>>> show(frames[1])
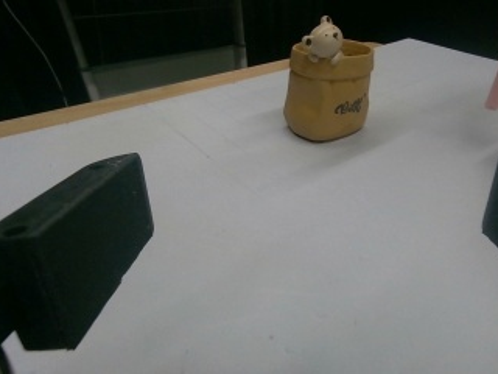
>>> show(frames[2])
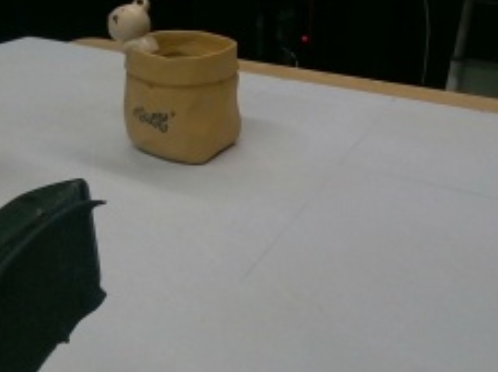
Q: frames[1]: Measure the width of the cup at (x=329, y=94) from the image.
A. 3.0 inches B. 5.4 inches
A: A
